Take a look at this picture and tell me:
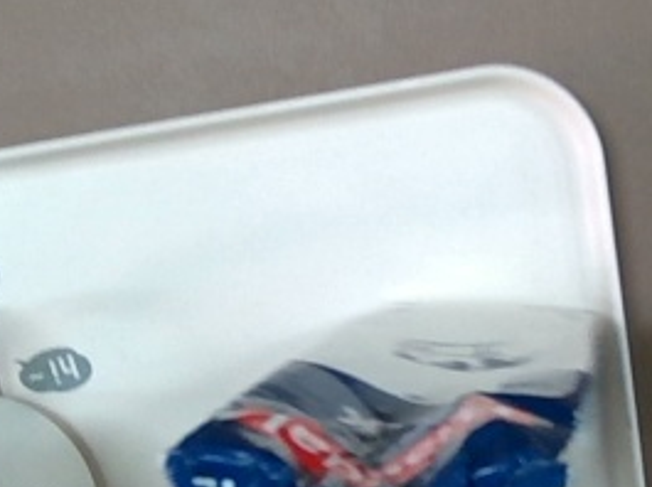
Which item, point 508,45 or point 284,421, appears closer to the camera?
point 284,421

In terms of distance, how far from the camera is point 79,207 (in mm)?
345

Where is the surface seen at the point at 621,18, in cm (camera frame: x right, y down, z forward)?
(9.4, -7.2, 30.0)

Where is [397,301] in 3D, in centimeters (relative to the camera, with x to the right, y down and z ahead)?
(2.4, 2.0, 31.7)

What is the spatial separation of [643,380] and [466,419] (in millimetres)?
186

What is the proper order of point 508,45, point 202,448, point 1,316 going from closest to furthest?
point 202,448, point 508,45, point 1,316

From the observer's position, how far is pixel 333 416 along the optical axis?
0.147m

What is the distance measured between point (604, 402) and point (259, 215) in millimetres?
130

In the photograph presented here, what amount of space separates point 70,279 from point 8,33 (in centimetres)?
8.8

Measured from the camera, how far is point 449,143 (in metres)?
0.308

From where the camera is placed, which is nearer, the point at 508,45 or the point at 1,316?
the point at 508,45

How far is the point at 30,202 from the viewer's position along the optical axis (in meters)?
0.350

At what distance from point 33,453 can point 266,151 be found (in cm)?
12.8

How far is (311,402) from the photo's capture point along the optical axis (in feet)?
0.494

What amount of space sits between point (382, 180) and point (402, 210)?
0.038ft

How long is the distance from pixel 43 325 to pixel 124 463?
0.187 ft

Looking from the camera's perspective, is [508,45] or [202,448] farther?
[508,45]

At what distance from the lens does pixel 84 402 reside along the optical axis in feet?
1.146

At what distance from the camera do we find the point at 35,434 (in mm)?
337

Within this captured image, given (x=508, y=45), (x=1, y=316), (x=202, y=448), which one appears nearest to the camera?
(x=202, y=448)

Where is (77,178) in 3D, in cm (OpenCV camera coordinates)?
(-8.5, -2.2, 34.5)

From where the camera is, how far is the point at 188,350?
13.30 inches

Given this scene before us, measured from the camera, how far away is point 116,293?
1.128 ft
